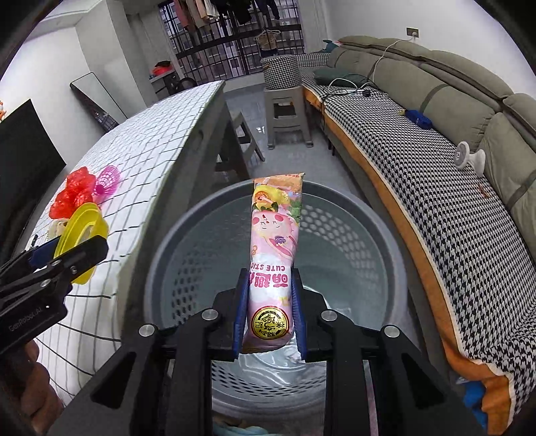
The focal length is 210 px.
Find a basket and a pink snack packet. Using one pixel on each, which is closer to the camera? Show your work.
Basket: at (348, 258), depth ≈ 25.5 cm
Pink snack packet: at (276, 208), depth ≈ 13.6 cm
Depths: 13.6 < 25.5
Answer: pink snack packet
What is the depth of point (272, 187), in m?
0.145
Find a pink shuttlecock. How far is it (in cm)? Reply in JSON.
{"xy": [109, 179], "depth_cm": 30.0}
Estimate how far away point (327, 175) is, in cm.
129.1
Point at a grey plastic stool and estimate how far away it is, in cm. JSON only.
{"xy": [283, 117], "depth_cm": 142.1}
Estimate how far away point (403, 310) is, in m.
0.131
